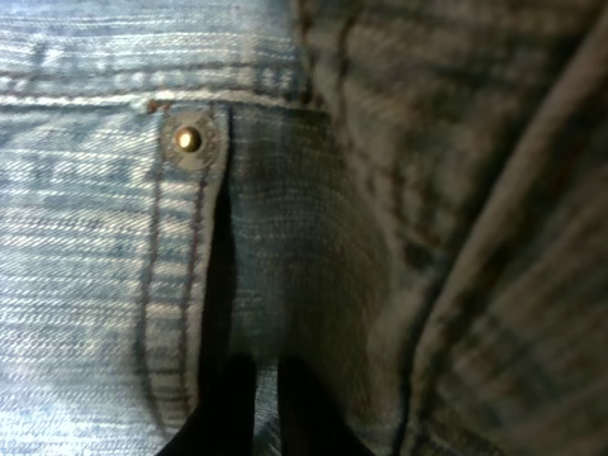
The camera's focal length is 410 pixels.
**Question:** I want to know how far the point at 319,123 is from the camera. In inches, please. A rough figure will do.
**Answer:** 3 in.

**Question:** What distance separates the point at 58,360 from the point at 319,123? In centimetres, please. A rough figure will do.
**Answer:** 8 cm.

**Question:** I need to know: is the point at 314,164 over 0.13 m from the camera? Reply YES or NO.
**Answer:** NO.

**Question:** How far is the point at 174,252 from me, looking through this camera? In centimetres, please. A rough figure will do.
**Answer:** 9 cm.

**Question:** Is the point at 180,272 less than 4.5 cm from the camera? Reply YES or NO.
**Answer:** NO.

